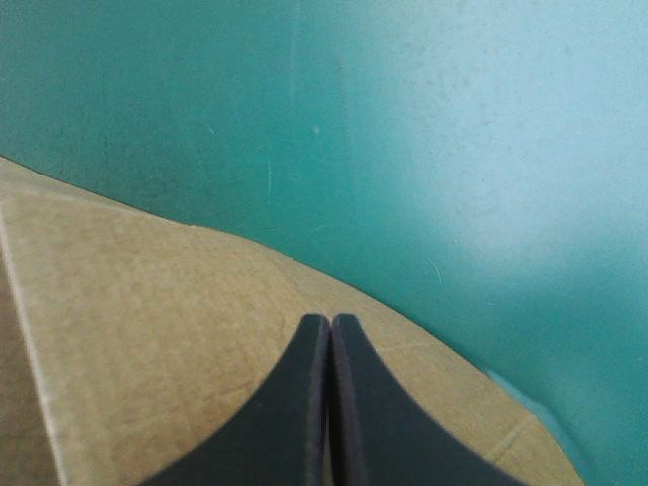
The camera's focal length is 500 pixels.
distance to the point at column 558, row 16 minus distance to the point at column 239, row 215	-8.5 cm.
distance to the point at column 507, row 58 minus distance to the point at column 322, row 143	-4.7 cm.
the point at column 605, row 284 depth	20.6 cm.
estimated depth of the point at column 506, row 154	22.8 cm.
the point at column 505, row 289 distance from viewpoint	22.5 cm.
